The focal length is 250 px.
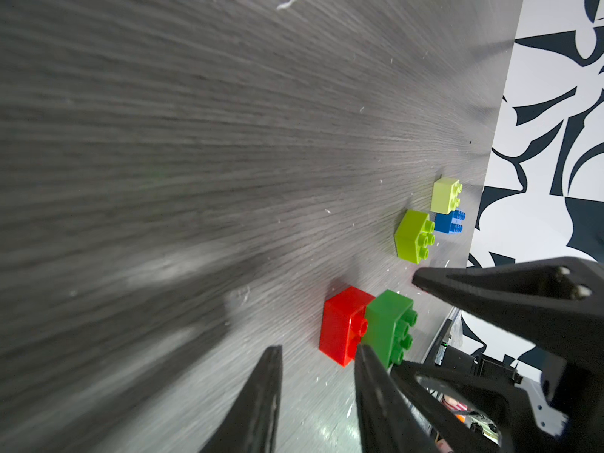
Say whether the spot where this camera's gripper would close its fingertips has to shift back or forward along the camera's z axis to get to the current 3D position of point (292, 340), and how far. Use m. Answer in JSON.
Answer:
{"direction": "forward", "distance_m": 0.039}

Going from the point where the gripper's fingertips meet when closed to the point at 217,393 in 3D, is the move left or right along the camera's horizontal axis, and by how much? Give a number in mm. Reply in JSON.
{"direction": "left", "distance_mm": 39}

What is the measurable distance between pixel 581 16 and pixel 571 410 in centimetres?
75.0

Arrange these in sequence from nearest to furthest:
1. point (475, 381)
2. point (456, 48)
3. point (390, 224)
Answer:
point (475, 381), point (390, 224), point (456, 48)

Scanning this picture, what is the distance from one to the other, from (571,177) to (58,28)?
0.814 metres

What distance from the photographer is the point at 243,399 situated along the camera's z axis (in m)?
0.069

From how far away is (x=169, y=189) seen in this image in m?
0.074

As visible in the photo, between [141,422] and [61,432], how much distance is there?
0.066ft

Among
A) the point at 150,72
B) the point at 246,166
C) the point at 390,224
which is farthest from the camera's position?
the point at 390,224

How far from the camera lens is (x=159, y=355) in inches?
3.30

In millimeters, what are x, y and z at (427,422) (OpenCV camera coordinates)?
(174, 253, 349)

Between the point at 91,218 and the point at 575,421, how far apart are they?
206 mm

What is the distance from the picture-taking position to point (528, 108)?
55.7cm

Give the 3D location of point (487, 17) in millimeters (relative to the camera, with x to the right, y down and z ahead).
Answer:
(237, -250, 303)

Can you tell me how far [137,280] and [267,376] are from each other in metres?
0.046

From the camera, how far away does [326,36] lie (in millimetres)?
105

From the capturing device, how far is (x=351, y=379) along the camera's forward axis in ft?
0.691

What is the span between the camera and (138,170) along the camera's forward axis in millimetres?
68

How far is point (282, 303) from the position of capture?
0.124 m

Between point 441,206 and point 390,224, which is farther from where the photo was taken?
point 441,206

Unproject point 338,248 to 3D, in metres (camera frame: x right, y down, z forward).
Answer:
(0.022, 0.012, 0.150)

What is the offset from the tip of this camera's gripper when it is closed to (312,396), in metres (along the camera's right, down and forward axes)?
(0.002, 0.054, 0.069)

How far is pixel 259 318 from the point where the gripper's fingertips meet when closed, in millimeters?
30

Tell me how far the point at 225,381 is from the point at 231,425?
50 millimetres

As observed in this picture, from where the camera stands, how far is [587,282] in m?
0.104

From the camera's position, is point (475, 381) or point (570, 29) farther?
point (570, 29)
